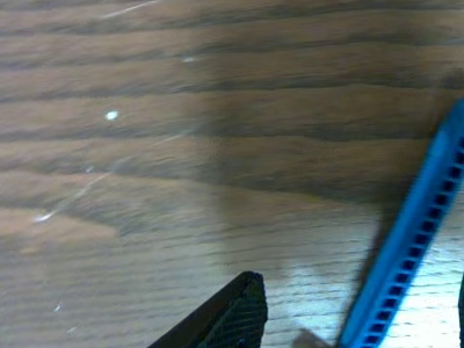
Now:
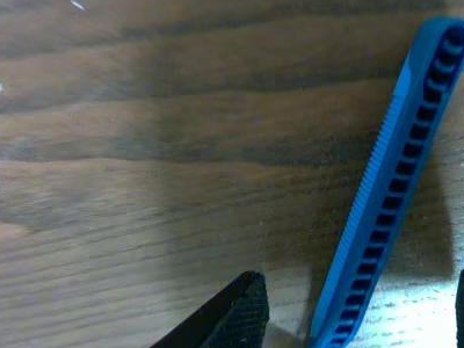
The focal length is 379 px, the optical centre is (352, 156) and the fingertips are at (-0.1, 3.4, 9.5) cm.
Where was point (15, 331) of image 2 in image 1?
[95, 315]
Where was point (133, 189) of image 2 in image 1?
[210, 207]
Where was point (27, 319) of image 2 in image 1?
[106, 306]
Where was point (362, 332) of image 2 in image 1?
[384, 344]
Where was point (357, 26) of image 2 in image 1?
[405, 96]
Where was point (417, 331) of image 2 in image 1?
out of view
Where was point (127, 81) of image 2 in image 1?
[217, 122]
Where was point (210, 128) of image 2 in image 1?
[279, 164]
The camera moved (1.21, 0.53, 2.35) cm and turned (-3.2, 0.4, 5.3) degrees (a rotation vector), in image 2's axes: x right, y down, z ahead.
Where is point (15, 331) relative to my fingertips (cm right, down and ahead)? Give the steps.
Same point in image 1: (95, 315)
Lens distortion: small
Corrected for the turn = (95, 315) rotated by (3.2, -0.4, -5.3) degrees = (112, 314)
Disparity in x = 112 − 15 = 97 px
Pixels from centre = 112 − 352 = -240 px
Depth = (focal length × move right − pixels from centre × move ahead) / disparity = (379 × 1.21 − (-240) × 2.35) / 97 = (458.59 − (-564)) / 97 = 1022.59 / 97 = 10.5 cm
Right of the camera ≈ -9.5 cm
Down from the camera ≈ 4.9 cm
From the fingertips = (right, down, depth) − fingertips = (-9.5, 4.9, 10.5) − (-0.1, 3.4, 9.5) = (-9.4, 1.5, 1.0) cm
Would the fingertips close on that exact spot? no
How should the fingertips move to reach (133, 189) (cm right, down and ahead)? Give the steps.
Same point in image 1: (210, 207)
Lens distortion: small
Corrected for the turn = (210, 207) rotated by (3.2, -0.4, -5.3) degrees = (212, 199)
Disparity in x = 212 − 133 = 79 px
Pixels from centre = 212 − 352 = -140 px
Depth = (focal length × move right − pixels from centre × move ahead) / disparity = (379 × 1.21 − (-140) × 2.35) / 79 = (458.59 − (-329)) / 79 = 787.59 / 79 = 10.0 cm
Right of the camera = (x − centre x) × depth / focal length = (133 − 352) × 10.0 / 379 = -5.8 cm
Down from the camera = (y − centre y) × depth / focal length = (189 − 156) × 10.0 / 379 = 0.9 cm
From the fingertips = (right, down, depth) − fingertips = (-5.8, 0.9, 10.0) − (-0.1, 3.4, 9.5) = (-5.7, -2.5, 0.5) cm
Would the fingertips close on that exact spot? no
